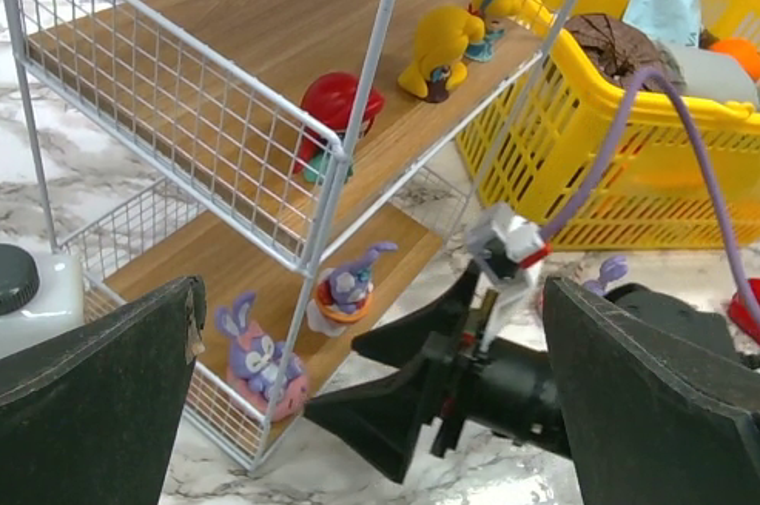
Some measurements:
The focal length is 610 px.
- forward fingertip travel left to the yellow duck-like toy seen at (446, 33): 20.8 centimeters.
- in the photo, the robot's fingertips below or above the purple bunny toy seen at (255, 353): Above.
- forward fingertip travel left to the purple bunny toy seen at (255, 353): 11.9 centimeters.
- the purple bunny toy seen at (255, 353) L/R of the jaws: Left.
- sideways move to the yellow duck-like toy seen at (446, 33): 3.4 centimeters to the right.
